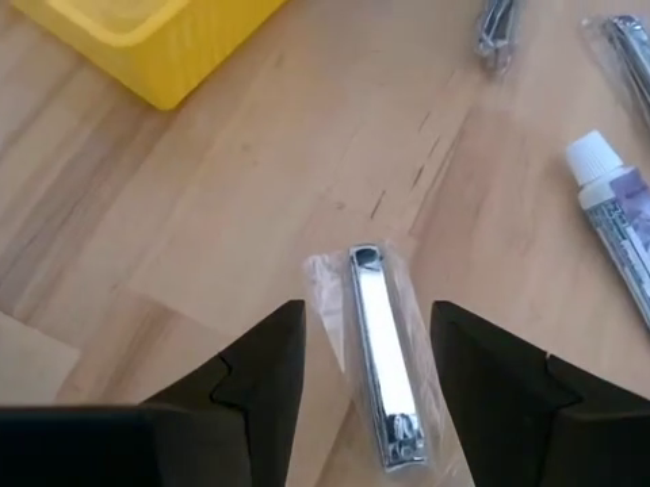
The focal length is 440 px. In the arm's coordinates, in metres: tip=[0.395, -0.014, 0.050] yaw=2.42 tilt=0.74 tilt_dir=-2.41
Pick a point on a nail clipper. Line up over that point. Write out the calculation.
Nail clipper: pixel (381, 359)
Spot straight below the gripper: (343, 355)
Offset right in the image: about 0.012 m
Offset up in the image: about -0.003 m
Image right, in the arm's axes = (cos(yaw), sin(yaw)) = (cos(2.42), sin(2.42)) = (-0.751, 0.661)
Image up, in the arm's axes = (-sin(yaw), cos(yaw)) = (-0.661, -0.751)
Move = offset right * image right + offset up * image up = 0.012 * (-0.751, 0.661) + (-0.003) * (-0.661, -0.751) = (-0.007, 0.010) m
New position = tip + move = (0.395, -0.014) + (-0.007, 0.010) = (0.388, -0.004) m
Length of the move = sqrt((-0.007)^2 + 0.010^2) = 0.012 m
Lined up before moving (within 0.02 m)? 0.012 < 0.02, so yes
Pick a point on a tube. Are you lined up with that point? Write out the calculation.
Tube: pixel (645, 254)
Spot straight below the gripper: (343, 355)
Offset right in the image: about 0.115 m
Offset up in the image: about 0.036 m
Image right, in the arm's axes = (cos(yaw), sin(yaw)) = (cos(2.42), sin(2.42)) = (-0.751, 0.661)
Image up, in the arm's axes = (-sin(yaw), cos(yaw)) = (-0.661, -0.751)
Move = offset right * image right + offset up * image up = 0.115 * (-0.751, 0.661) + 0.036 * (-0.661, -0.751) = (-0.110, 0.049) m
New position = tip + move = (0.395, -0.014) + (-0.110, 0.049) = (0.285, 0.035) m
Length of the move = sqrt((-0.110)^2 + 0.049^2) = 0.120 m
Lined up (within 0.02 m)? 0.120 >= 0.02, so no
